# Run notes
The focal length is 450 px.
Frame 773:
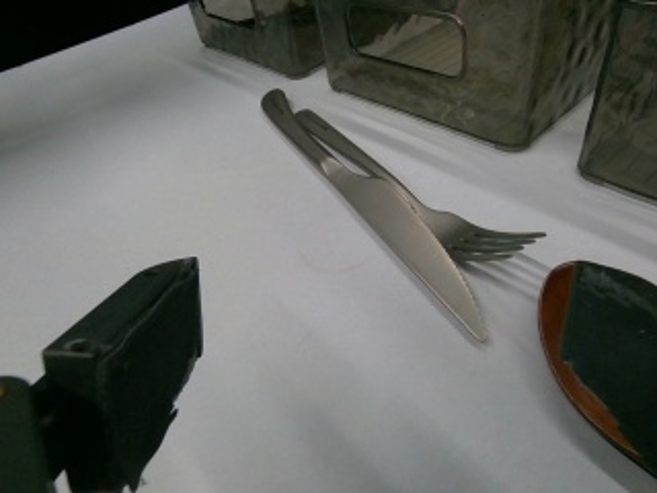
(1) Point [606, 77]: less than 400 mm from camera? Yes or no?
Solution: Yes
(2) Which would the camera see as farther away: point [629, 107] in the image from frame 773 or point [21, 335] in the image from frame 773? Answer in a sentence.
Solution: Point [21, 335] in the image from frame 773 is deeper.
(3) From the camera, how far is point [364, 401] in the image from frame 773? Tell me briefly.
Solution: Looks like 147 mm.
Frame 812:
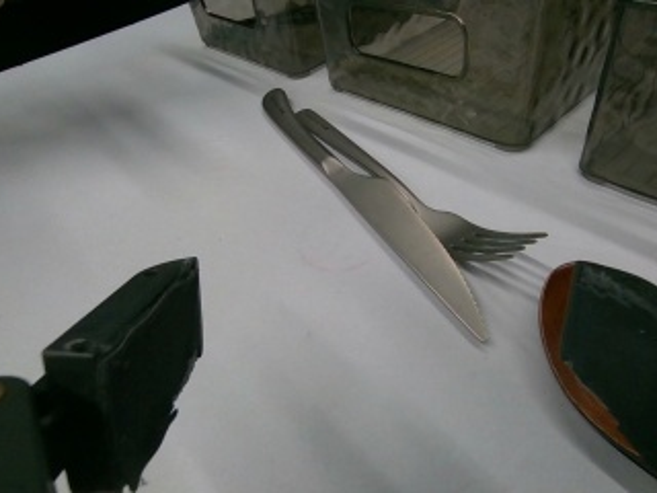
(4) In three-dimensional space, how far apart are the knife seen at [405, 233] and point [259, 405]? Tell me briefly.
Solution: About 91 mm.
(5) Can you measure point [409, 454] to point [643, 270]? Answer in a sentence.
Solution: I get 111 mm.
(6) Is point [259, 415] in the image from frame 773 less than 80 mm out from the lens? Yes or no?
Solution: No
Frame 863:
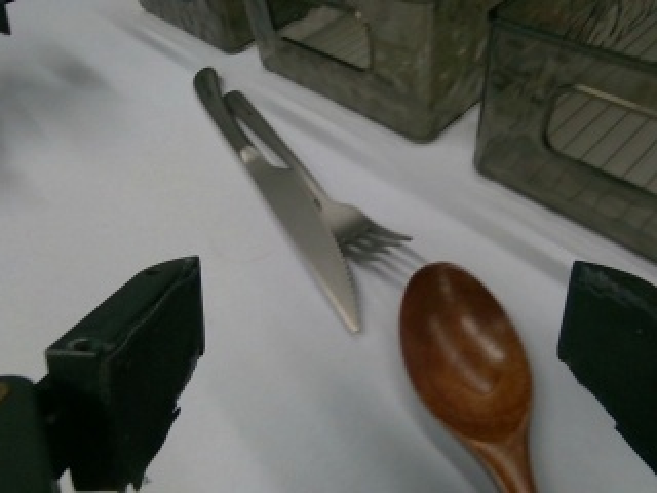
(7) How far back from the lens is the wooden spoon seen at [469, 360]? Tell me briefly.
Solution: Looks like 147 mm.
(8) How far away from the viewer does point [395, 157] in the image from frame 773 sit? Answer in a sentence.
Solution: That's 241 mm.
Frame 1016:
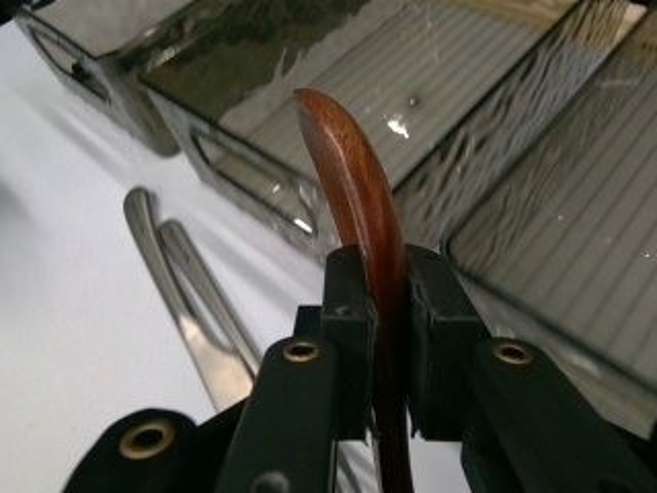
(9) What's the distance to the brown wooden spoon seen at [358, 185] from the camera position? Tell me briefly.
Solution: Somewhere near 87 mm.
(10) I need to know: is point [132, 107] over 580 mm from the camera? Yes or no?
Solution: No
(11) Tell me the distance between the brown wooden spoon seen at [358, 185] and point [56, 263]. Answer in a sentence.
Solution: The distance is about 247 mm.
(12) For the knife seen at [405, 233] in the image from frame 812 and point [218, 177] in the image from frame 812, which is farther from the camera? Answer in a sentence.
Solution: I think point [218, 177] in the image from frame 812.
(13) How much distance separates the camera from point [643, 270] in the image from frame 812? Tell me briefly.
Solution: 162 mm.
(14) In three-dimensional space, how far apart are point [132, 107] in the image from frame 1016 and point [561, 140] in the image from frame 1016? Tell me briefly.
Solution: Straight line: 235 mm.
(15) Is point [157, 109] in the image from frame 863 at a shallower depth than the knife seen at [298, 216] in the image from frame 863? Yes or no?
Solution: No
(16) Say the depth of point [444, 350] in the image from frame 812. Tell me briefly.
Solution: About 154 mm.
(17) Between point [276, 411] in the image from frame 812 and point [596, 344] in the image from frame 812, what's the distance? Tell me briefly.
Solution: roughly 103 mm
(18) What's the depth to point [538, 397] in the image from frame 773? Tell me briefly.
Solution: Roughly 137 mm from the viewpoint.
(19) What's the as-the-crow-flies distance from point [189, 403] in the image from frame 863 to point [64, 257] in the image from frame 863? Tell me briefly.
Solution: Approximately 115 mm.
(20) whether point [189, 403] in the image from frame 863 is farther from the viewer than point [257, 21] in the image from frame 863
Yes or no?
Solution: No
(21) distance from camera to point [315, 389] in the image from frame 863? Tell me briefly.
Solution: Close to 165 mm.
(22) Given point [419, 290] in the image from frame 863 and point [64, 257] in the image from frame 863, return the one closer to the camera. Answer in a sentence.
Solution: Point [419, 290] in the image from frame 863 is nearer.
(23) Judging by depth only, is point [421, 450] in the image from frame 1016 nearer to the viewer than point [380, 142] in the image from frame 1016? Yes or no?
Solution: Yes
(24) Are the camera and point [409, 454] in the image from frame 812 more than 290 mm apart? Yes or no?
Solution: No
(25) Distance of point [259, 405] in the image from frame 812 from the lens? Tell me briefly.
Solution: 153 mm.
